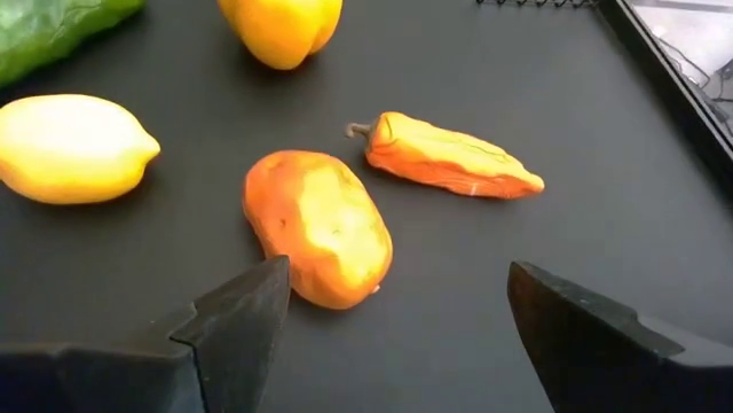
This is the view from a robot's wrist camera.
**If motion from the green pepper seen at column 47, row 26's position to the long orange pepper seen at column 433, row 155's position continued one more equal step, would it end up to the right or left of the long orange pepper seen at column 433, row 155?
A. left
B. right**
B

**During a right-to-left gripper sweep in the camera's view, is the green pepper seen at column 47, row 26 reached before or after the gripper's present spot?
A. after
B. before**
A

